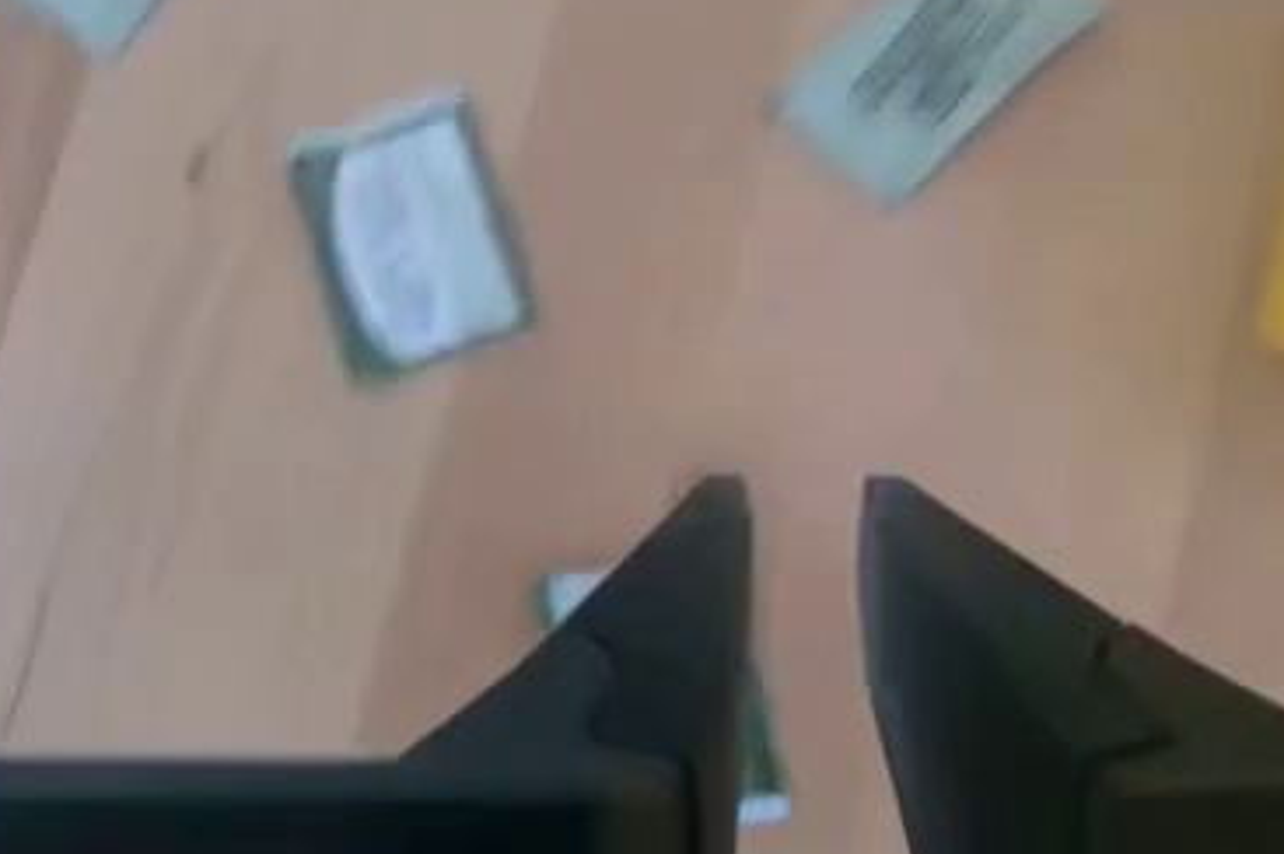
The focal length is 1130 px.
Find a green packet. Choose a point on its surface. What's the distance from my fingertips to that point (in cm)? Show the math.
Where the fingertips would meet: pixel (786, 553), depth ≈ 10.9 cm
Green packet: pixel (411, 225), depth ≈ 22.3 cm
Forward = object depth - fingertip depth = 22.3 - 10.9 = 11.4 cm
Right of the fingertips ≈ -6.3 cm
Down from the fingertips ≈ -4.5 cm
Distance = √(forward² + right² + down²) = √(11.4² + (-6.3)² + (-4.5)²) = 13.8 cm
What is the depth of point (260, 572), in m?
0.22
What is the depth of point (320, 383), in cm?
22.1
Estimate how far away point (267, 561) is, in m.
0.22
